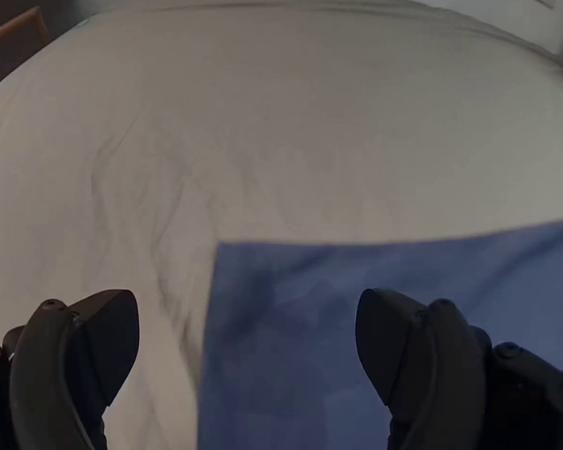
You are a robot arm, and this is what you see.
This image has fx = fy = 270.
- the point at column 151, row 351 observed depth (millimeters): 140
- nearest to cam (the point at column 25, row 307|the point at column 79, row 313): point at column 79, row 313
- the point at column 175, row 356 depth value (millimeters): 141
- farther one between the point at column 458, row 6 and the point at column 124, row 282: point at column 458, row 6
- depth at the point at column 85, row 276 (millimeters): 157
